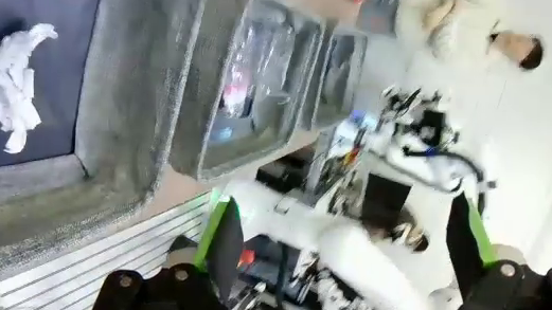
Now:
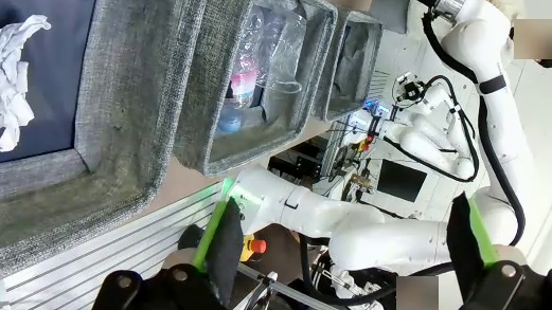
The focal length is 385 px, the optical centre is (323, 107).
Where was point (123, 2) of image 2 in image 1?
[123, 14]
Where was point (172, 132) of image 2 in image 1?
[169, 138]
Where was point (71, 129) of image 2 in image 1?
[72, 135]
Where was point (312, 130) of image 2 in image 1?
[299, 140]
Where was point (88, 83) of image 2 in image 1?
[88, 91]
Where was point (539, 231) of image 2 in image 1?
[526, 240]
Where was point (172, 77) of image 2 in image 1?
[169, 86]
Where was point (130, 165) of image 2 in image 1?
[128, 171]
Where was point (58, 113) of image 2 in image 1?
[60, 120]
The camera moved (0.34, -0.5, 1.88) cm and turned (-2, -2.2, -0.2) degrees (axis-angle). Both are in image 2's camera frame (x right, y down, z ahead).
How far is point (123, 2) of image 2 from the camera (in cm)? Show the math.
Same point in image 1: (123, 14)
Lens distortion: too large to triangulate
Depth by eye ≈ 28.3 cm
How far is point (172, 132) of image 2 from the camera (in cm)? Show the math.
Same point in image 1: (169, 138)
Lens distortion: too large to triangulate
Depth by eye ≈ 29.4 cm
